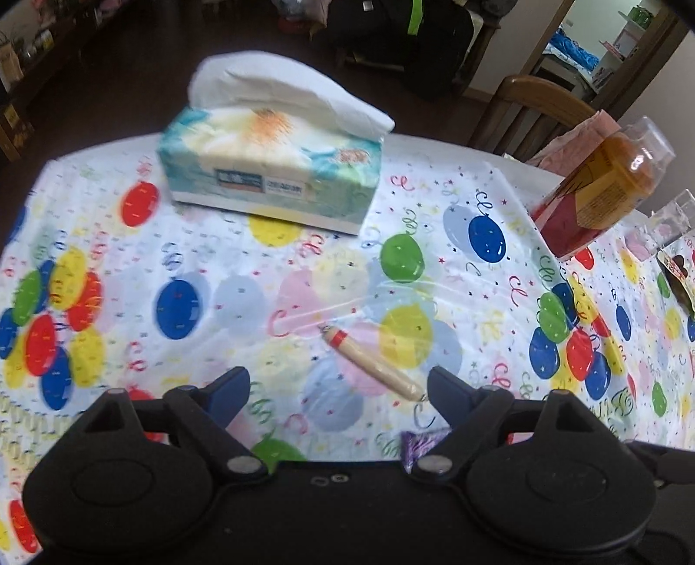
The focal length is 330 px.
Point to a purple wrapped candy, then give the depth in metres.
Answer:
[421,443], 0.210 metres

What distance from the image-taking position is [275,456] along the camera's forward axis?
19.2 centimetres

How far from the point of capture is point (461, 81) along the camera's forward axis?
1491 millimetres

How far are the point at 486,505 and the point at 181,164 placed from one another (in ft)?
0.79

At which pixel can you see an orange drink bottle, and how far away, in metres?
[595, 196], 0.211 metres

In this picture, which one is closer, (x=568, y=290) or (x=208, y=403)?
(x=208, y=403)

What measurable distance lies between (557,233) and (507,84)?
1.317 feet

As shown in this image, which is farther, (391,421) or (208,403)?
(391,421)

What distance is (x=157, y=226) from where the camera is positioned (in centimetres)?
23.5

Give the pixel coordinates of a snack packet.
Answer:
(678, 278)

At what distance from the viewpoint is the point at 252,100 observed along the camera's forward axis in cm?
18.7

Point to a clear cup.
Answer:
(669, 226)

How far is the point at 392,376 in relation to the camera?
0.22 metres

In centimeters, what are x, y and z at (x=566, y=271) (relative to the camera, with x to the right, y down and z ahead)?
(23.2, -2.5, 27.5)

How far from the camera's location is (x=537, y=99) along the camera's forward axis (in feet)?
1.57

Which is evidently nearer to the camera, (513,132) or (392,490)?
(392,490)

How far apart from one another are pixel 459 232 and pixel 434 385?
193mm

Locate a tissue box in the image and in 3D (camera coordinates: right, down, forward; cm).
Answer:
[269, 174], at (-4.7, -8.0, 19.9)

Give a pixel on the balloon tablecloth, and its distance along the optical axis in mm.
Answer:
[217, 278], 229 mm

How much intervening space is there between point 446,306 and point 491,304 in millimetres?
45

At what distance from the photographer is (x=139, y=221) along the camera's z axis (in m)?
0.23

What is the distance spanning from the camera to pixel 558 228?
263 mm

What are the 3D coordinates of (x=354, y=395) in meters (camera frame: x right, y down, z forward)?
(0.009, 0.069, 0.216)
